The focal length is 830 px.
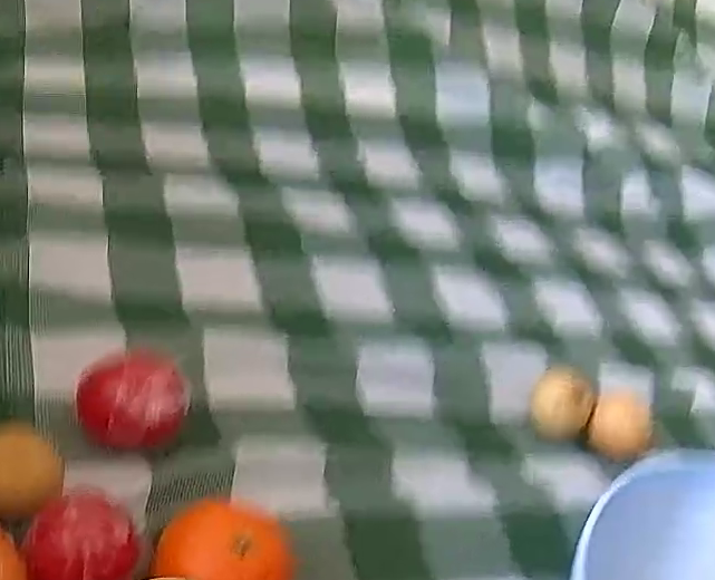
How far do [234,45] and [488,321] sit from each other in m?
0.230

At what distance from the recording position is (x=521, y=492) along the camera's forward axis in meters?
0.304

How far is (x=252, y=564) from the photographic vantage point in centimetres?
20.2

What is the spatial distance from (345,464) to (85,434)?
0.089m

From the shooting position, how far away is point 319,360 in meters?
0.321

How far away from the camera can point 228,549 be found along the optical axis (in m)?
0.202

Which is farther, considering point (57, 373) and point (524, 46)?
point (524, 46)

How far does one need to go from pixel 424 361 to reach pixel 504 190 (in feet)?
0.637

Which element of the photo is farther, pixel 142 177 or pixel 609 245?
pixel 609 245

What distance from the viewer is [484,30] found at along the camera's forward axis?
1.815ft

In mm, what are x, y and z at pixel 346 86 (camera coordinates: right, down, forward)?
(-3, -125, 500)

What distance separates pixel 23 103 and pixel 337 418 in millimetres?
247

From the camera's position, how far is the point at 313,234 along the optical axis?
15.49 inches

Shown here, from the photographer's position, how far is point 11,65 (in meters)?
0.432

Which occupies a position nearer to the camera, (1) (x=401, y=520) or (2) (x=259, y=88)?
(1) (x=401, y=520)

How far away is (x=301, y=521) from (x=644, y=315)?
0.271 meters

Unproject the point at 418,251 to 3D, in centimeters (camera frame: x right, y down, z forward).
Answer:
(3.1, -1.9, 41.4)

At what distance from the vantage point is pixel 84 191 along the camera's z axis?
1.177 feet

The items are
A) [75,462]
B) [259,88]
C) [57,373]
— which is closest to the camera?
[75,462]

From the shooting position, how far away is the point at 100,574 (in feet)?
0.622

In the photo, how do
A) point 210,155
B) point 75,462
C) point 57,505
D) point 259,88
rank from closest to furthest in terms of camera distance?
point 57,505, point 75,462, point 210,155, point 259,88

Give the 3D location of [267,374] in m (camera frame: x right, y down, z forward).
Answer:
(-0.033, 0.031, 0.304)

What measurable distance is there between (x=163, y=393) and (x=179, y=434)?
2.1cm
